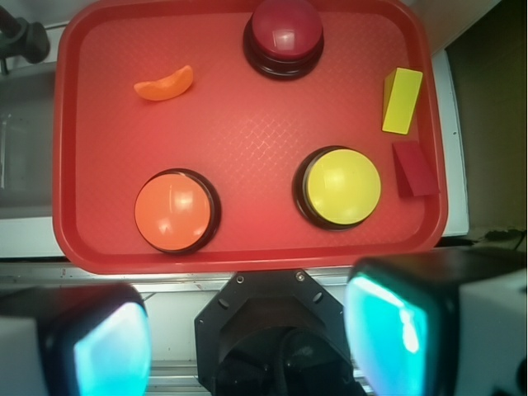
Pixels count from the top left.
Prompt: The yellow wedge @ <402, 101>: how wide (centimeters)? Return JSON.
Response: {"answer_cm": 3.6}

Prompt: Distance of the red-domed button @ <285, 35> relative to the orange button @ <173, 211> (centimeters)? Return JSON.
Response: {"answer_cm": 20.3}

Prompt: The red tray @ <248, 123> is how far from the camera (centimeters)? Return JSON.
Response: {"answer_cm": 29.0}

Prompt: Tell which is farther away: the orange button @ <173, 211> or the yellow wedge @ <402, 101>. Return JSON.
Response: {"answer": "yellow wedge"}

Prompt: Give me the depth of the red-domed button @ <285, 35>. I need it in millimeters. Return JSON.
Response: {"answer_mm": 262}

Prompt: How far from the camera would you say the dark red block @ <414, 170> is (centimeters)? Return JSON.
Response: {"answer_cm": 28.2}

